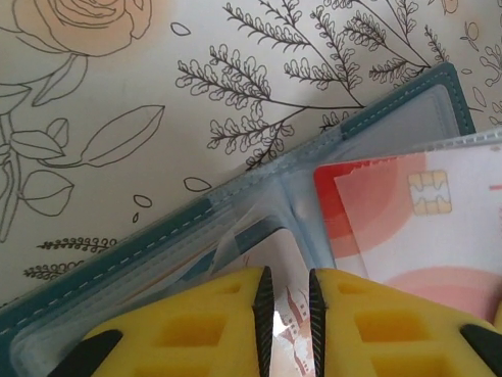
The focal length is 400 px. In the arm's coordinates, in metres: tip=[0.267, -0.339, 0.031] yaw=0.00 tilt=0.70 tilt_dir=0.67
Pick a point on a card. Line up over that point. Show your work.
Card: pixel (463, 211)
Going straight down, the gripper lands at: (274, 275)
Gap right in the image: about 0.034 m
Gap up in the image: about 0.017 m
Image right, in the arm's axes = (cos(yaw), sin(yaw)) = (cos(0.00), sin(0.00)) = (1.000, 0.000)
Image up, in the arm's axes = (-sin(yaw), cos(yaw)) = (0.000, 1.000)
Move = gap right * image right + gap up * image up = 0.034 * (1.000, 0.000) + 0.017 * (0.000, 1.000) = (0.034, 0.017) m
Goal = tip + move = (0.267, -0.339) + (0.034, 0.017) = (0.301, -0.322) m
Length of the move = sqrt(0.034^2 + 0.017^2) = 0.038 m
Lined up before moving (within 0.02 m)? 0.038 >= 0.02, so no
